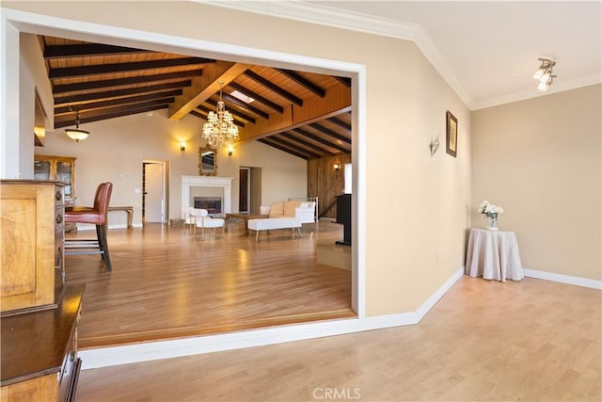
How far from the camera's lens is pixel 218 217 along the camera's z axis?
34.8 ft

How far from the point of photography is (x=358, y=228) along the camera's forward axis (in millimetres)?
2428

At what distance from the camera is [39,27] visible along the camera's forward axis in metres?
1.76

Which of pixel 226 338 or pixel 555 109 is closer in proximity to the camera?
pixel 226 338

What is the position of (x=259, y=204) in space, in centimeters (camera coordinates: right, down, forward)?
(-175, 16, 1235)

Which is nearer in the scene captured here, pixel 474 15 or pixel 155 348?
pixel 155 348

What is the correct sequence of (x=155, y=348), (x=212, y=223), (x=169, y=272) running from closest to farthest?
(x=155, y=348), (x=169, y=272), (x=212, y=223)

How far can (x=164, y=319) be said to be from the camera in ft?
7.56

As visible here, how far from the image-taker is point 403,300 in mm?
2568

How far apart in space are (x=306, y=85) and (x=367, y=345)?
5.18m

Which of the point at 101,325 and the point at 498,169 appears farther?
the point at 498,169

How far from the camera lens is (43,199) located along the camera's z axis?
1.13m

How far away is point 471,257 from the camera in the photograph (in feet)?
13.7

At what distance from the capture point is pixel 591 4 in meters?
2.17

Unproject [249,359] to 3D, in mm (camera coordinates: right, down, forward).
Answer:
(-343, 1057, 1977)

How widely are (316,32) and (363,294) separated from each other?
214cm

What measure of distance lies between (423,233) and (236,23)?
237 cm

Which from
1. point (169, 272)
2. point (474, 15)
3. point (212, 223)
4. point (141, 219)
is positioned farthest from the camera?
point (141, 219)

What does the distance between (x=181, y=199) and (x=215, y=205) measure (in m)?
1.28

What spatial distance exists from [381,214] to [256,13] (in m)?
1.82

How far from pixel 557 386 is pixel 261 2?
10.2ft

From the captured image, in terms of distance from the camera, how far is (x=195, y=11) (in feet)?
6.70

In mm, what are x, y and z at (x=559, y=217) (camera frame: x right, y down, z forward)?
(3361, 208, 3848)
